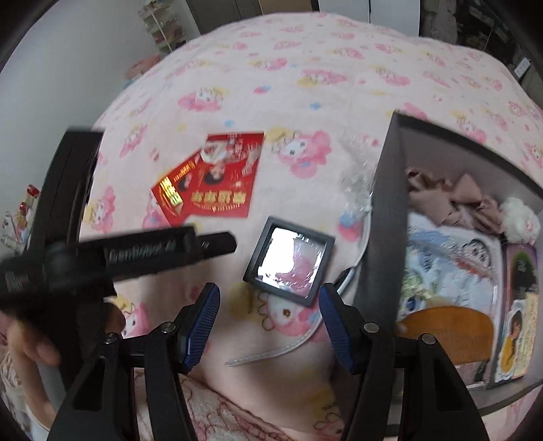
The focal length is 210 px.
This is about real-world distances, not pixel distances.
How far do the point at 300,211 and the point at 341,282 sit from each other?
0.088 meters

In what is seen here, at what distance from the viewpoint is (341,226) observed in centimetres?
21.2

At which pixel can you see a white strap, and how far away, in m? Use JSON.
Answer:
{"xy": [272, 353], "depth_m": 0.172}

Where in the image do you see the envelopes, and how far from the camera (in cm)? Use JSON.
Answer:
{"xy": [210, 183], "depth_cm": 25.8}

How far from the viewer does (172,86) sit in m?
0.347

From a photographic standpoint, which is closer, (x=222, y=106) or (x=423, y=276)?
(x=423, y=276)

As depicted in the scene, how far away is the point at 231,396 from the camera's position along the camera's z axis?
0.157m

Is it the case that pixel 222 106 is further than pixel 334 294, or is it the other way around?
pixel 222 106

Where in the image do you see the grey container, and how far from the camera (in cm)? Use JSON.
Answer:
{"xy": [390, 204], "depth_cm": 14.0}

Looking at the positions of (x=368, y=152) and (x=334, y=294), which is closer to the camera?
(x=334, y=294)

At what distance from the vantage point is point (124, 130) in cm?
37.5

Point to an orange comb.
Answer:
[448, 332]

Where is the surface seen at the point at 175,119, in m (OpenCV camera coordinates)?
(-0.167, -0.201, 0.310)

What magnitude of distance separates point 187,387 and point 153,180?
284 millimetres

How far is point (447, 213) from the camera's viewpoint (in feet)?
0.483

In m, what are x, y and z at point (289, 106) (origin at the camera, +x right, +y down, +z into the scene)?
(0.035, -0.207, 0.300)

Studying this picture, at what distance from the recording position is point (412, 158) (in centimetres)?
16.9

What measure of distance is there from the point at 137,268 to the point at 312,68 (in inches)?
18.92

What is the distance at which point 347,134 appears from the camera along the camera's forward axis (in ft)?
0.846

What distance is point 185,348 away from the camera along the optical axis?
0.221ft

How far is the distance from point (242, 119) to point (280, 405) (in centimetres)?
37.8
